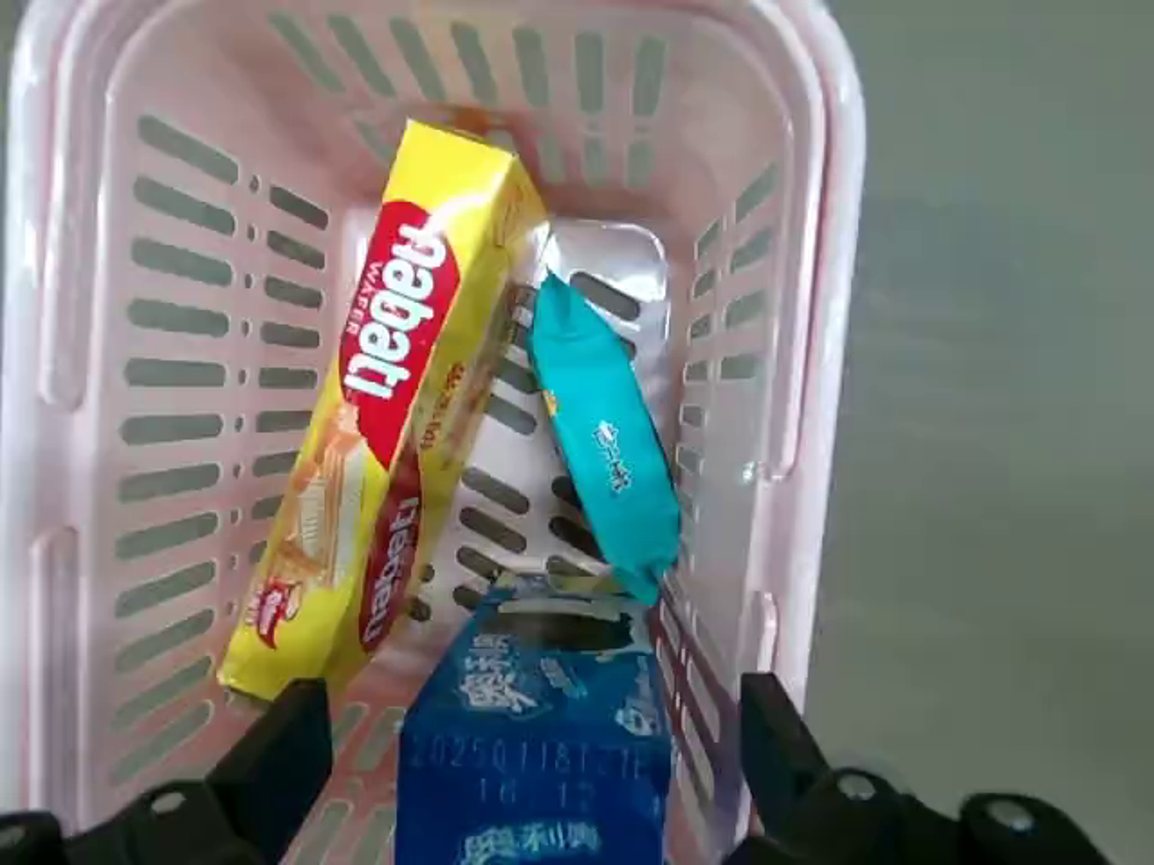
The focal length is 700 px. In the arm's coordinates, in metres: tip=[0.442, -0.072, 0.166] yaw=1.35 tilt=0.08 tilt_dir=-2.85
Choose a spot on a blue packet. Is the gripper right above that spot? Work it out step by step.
Blue packet: at (532, 746)
Going straight down, the gripper lands at: (576, 539)
Error right in the picture ≈ 0.000 m
Error up in the picture ≈ -0.009 m
Picture right, in the arm's axes = (cos(yaw), sin(yaw)) = (cos(1.35), sin(1.35)) = (0.219, 0.976)
Picture up, in the arm's axes = (-sin(yaw), cos(yaw)) = (-0.976, 0.219)
Move = error right * picture right + error up * picture up = 0.000 * (0.219, 0.976) + (-0.009) * (-0.976, 0.219) = (0.009, -0.002) m
Target = tip + move = (0.442, -0.072) + (0.009, -0.002) = (0.451, -0.074) m
Distance to move = sqrt(0.009^2 + (-0.002)^2) = 0.009 m
Lined up (within 0.02 m)? 0.009 < 0.02, so yes
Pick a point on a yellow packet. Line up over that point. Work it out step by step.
Yellow packet: at (388, 406)
Going straight down, the gripper lands at: (576, 539)
Error right in the picture ≈ -0.055 m
Error up in the picture ≈ 0.061 m
Picture right, in the arm's axes = (cos(yaw), sin(yaw)) = (cos(1.35), sin(1.35)) = (0.219, 0.976)
Picture up, in the arm's axes = (-sin(yaw), cos(yaw)) = (-0.976, 0.219)
Move = error right * picture right + error up * picture up = -0.055 * (0.219, 0.976) + 0.061 * (-0.976, 0.219) = (-0.072, -0.040) m
Target = tip + move = (0.442, -0.072) + (-0.072, -0.040) = (0.370, -0.112) m
Distance to move = sqrt((-0.072)^2 + (-0.040)^2) = 0.082 m
Already lined up (within 0.02 m)? 0.082 >= 0.02, so no
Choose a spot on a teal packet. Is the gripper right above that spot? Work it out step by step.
Teal packet: at (604, 442)
Going straight down, the gripper lands at: (576, 539)
Error right in the picture ≈ 0.014 m
Error up in the picture ≈ 0.047 m
Picture right, in the arm's axes = (cos(yaw), sin(yaw)) = (cos(1.35), sin(1.35)) = (0.219, 0.976)
Picture up, in the arm's axes = (-sin(yaw), cos(yaw)) = (-0.976, 0.219)
Move = error right * picture right + error up * picture up = 0.014 * (0.219, 0.976) + 0.047 * (-0.976, 0.219) = (-0.043, 0.024) m
Target = tip + move = (0.442, -0.072) + (-0.043, 0.024) = (0.399, -0.048) m
Distance to move = sqrt((-0.043)^2 + 0.024^2) = 0.049 m
Lined up (within 0.02 m)? 0.049 >= 0.02, so no
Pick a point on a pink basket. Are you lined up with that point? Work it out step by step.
Pink basket: at (821, 271)
Going straight down, the gripper lands at: (576, 539)
Error right in the picture ≈ 0.064 m
Error up in the picture ≈ 0.091 m
Picture right, in the arm's axes = (cos(yaw), sin(yaw)) = (cos(1.35), sin(1.35)) = (0.219, 0.976)
Picture up, in the arm's axes = (-sin(yaw), cos(yaw)) = (-0.976, 0.219)
Move = error right * picture right + error up * picture up = 0.064 * (0.219, 0.976) + 0.091 * (-0.976, 0.219) = (-0.075, 0.082) m
Target = tip + move = (0.442, -0.072) + (-0.075, 0.082) = (0.367, 0.010) m
Distance to move = sqrt((-0.075)^2 + 0.082^2) = 0.111 m
Lined up (within 0.02 m)? 0.111 >= 0.02, so no
